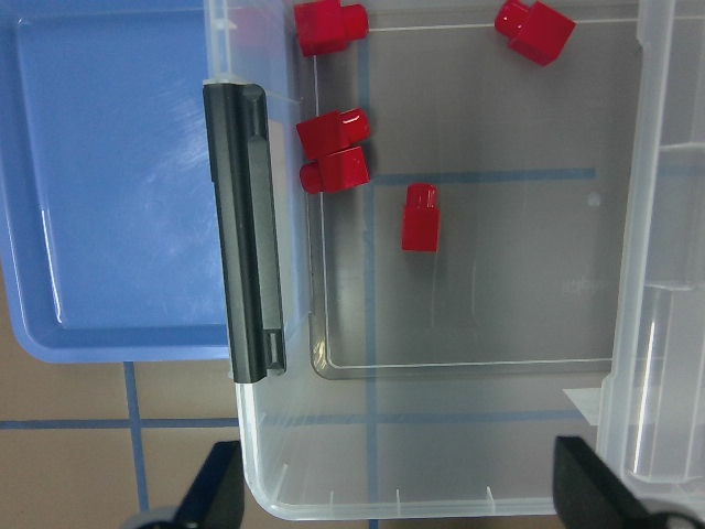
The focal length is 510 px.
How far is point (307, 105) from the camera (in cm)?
45.4
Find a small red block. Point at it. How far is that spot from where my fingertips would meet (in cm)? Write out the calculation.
Where the fingertips would meet: pixel (394, 449), depth ~ 16.0 cm
Small red block: pixel (422, 214), depth ~ 43.6 cm
Forward = object depth - fingertip depth = 43.6 - 16.0 = 27.6 cm
Right of the fingertips ~ 4.4 cm
Down from the fingertips ~ -10.1 cm
Distance = sqrt(forward**2 + right**2 + down**2) = sqrt(27.6**2 + 4.4**2 + (-10.1)**2) = 29.7 cm
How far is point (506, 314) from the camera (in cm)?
49.0
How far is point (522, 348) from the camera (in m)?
0.497
